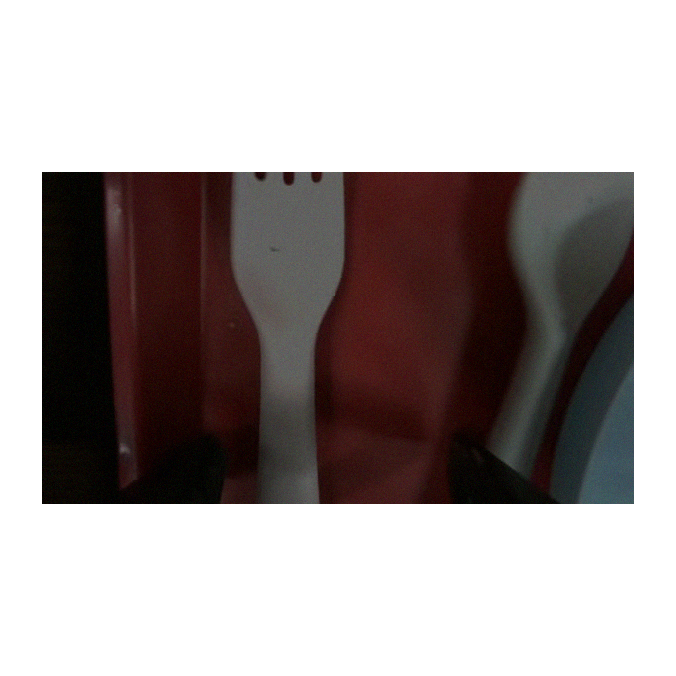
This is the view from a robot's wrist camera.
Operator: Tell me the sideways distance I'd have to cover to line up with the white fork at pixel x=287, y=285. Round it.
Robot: left: 1 centimeter
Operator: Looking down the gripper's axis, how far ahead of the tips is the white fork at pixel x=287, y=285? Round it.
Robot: 1 centimeter
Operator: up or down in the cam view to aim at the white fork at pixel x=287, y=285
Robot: up
